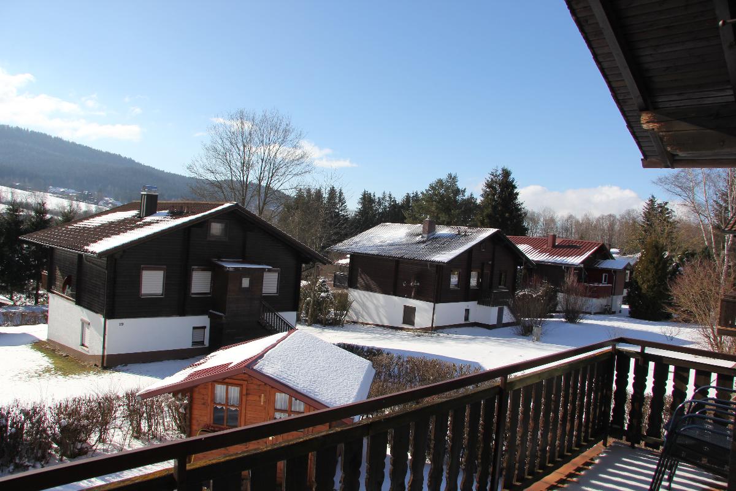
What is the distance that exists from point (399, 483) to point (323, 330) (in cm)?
2346

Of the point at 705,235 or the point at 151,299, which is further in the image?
the point at 705,235

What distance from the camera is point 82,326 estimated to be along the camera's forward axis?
19047 mm

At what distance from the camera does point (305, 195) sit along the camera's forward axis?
43.1 meters

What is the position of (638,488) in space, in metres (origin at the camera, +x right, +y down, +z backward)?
(2.18, 1.95, -3.97)

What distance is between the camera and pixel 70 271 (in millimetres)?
20281

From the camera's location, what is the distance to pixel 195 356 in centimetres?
1962

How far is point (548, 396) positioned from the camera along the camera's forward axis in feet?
12.6

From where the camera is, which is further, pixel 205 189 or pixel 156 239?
pixel 205 189

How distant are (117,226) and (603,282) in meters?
32.6

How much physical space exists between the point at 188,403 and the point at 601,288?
32609 millimetres

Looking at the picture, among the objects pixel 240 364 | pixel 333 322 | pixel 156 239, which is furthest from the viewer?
pixel 333 322

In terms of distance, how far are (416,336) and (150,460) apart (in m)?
24.1

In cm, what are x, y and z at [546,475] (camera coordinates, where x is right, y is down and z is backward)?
(142, 183, -393)

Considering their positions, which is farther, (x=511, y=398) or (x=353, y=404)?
(x=511, y=398)

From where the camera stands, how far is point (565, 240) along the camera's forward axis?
38.1 m

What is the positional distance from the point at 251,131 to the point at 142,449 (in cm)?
3758

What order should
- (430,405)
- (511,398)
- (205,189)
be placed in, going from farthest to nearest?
(205,189)
(511,398)
(430,405)

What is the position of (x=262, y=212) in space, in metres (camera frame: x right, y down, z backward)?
(-7.91, -2.50, -36.88)

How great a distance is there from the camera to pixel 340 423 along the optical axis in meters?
7.60

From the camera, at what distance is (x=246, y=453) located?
6.23ft

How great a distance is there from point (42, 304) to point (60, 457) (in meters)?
29.6

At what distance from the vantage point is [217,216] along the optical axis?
20.1 meters
